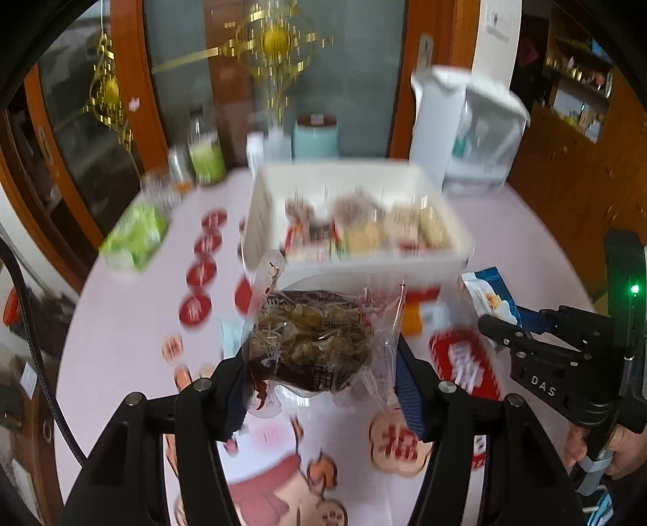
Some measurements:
- the spot at pixel (171, 110) depth estimate: 43 cm
- the spot at pixel (301, 440) depth estimate: 23 cm
- the spot at pixel (181, 128) depth estimate: 47 cm
